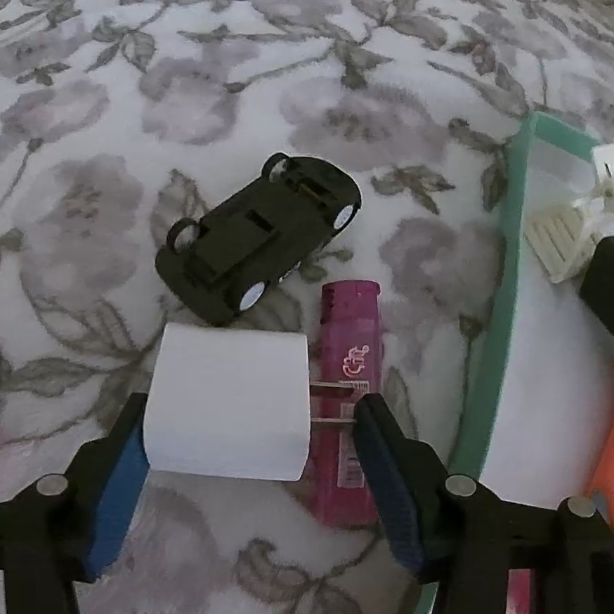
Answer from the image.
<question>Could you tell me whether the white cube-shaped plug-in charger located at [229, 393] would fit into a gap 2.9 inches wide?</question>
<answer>Yes.</answer>
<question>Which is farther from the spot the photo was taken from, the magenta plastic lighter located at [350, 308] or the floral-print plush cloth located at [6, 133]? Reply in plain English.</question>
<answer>Measured from the camera, the farther of the magenta plastic lighter located at [350, 308] and the floral-print plush cloth located at [6, 133] is the floral-print plush cloth.</answer>
